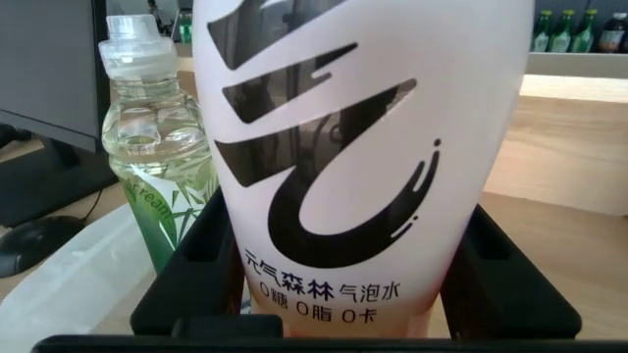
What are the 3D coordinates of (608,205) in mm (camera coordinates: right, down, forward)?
(334, 34, 360)

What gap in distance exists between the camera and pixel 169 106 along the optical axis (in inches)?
6.96

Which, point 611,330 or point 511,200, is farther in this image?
point 511,200

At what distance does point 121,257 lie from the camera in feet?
0.829

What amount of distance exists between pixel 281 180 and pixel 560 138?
399mm

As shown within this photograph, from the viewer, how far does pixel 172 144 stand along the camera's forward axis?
0.175m

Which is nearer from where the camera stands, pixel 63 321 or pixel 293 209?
pixel 293 209

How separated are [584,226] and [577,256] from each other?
0.189 feet

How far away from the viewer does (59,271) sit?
0.228 metres

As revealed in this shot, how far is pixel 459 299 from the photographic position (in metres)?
0.082

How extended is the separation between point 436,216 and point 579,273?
1.088ft

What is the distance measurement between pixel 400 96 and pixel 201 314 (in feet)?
0.188

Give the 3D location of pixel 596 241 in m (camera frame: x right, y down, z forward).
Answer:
(0.292, 0.069, 0.329)

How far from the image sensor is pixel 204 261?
0.082 metres

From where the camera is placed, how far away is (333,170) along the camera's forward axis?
5.8cm

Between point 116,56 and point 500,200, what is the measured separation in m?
0.420

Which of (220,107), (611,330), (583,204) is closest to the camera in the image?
(220,107)

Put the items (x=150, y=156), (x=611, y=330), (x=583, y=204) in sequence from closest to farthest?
(x=150, y=156) → (x=611, y=330) → (x=583, y=204)

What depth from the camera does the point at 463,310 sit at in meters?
0.079

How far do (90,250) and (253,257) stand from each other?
232 mm

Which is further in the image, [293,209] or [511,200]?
[511,200]

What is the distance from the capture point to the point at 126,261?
25.5cm

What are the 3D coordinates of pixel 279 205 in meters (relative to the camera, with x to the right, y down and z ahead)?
(-0.007, 0.006, 0.065)
